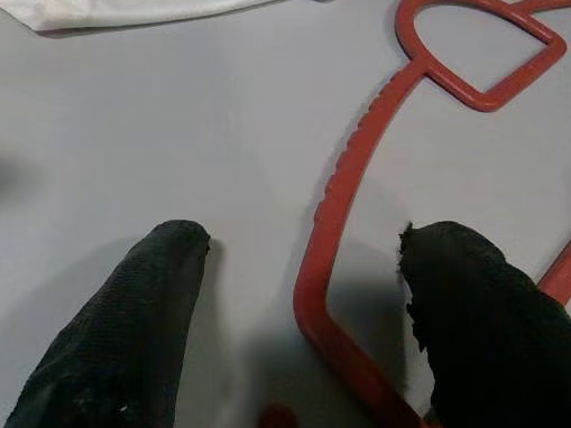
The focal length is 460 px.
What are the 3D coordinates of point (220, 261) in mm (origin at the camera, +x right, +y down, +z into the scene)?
(-16, 11, 109)

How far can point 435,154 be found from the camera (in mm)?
143

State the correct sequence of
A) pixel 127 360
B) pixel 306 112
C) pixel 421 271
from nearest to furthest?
pixel 127 360
pixel 421 271
pixel 306 112

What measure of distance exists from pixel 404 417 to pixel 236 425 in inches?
1.34

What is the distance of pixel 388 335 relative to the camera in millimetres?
107

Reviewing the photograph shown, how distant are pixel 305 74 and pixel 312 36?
2.4 cm

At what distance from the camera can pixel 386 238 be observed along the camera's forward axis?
0.121 metres

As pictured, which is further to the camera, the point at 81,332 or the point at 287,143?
the point at 287,143

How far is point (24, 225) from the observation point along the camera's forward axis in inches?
4.12

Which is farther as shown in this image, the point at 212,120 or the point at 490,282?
the point at 212,120

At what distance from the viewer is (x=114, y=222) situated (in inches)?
4.23

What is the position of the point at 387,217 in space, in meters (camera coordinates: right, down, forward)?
(0.028, 0.001, 0.125)

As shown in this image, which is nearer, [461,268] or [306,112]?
[461,268]

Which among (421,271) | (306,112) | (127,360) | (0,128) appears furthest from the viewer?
(306,112)

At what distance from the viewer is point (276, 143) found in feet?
0.433

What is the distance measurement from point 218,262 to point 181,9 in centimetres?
10.4

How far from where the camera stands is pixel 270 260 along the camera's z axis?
0.364 ft

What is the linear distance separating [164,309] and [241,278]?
0.036 metres

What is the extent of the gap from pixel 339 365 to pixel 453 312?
3.0 cm

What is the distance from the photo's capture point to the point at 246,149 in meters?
0.129

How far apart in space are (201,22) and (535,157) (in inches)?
4.93

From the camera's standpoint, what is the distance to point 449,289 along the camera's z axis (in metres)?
0.083

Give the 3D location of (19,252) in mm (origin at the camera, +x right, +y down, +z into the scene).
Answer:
(-61, 9, 101)
